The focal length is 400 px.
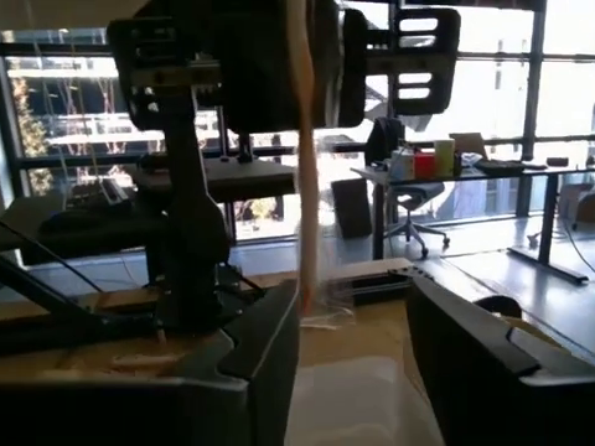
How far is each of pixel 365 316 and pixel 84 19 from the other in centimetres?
328.6

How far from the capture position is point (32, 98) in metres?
3.162

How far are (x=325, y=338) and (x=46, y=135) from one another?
347.0 centimetres

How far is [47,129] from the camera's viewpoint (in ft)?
10.621

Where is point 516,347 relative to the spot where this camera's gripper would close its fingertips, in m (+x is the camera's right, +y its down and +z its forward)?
(0.019, 0.003, -0.044)

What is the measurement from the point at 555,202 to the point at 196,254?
9.836 feet

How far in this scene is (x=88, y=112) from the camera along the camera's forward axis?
10.692 feet

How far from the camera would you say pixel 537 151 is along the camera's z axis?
3.961 meters

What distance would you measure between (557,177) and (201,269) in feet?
9.424

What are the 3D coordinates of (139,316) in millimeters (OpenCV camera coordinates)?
(-223, 133, 583)

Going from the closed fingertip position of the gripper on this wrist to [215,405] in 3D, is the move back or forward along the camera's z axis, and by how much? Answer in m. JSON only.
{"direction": "back", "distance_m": 0.064}

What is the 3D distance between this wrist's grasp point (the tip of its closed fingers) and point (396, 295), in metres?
0.553

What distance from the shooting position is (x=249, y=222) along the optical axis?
12.358 feet

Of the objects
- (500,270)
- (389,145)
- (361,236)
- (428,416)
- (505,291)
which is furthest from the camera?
(361,236)

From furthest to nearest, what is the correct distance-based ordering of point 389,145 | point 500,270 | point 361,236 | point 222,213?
1. point 361,236
2. point 389,145
3. point 500,270
4. point 222,213

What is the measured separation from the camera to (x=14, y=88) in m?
3.118

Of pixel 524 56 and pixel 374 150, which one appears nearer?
pixel 374 150

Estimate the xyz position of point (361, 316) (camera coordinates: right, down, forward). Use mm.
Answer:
(95, 137, 585)

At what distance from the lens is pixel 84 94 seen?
3223mm

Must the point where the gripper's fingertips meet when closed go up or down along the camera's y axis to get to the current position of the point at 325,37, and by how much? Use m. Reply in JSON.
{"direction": "up", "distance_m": 0.090}

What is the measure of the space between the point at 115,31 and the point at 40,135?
3606 mm

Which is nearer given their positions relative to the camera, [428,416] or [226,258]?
[428,416]

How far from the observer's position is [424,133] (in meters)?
3.690

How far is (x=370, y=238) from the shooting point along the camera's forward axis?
349.8 cm

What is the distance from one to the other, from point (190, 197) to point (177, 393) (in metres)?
0.521

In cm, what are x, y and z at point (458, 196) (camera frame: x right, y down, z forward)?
(152.8, -25.3, 372.0)
